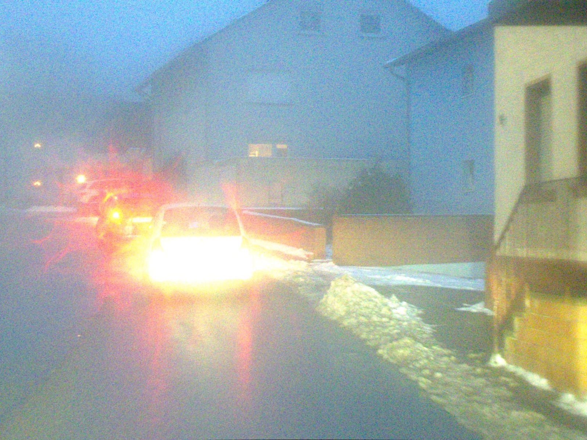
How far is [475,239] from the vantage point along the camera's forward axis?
25974mm

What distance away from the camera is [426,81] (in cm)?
4089

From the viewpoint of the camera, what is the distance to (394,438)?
27.1 feet

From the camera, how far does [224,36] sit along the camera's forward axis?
48.3 meters

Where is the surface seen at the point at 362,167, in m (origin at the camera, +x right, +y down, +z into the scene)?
(2.27, -1.73, 41.27)

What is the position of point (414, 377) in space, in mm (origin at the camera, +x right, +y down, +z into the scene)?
(1066, 1381, 11074)

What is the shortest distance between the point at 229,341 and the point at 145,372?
22.4 feet

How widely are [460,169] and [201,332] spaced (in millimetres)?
21216

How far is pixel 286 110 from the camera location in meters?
49.0

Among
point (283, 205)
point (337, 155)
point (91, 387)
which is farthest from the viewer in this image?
point (337, 155)

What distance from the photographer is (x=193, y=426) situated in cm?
860

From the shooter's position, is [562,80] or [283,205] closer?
[562,80]

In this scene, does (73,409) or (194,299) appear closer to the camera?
(73,409)

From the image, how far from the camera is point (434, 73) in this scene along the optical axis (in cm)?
4012

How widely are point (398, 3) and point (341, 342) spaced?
3827 cm

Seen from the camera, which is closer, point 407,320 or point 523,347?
point 523,347

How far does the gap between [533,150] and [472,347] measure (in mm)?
3173

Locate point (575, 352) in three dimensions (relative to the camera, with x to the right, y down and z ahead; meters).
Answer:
(2.13, 1.00, 9.49)

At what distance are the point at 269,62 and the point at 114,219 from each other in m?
19.3

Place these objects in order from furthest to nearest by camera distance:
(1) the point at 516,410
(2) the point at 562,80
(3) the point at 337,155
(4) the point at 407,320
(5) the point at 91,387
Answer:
(3) the point at 337,155 > (4) the point at 407,320 > (2) the point at 562,80 > (5) the point at 91,387 > (1) the point at 516,410

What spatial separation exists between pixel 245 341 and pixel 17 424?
935cm

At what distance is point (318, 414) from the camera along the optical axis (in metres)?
9.00

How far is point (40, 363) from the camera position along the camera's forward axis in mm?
11727
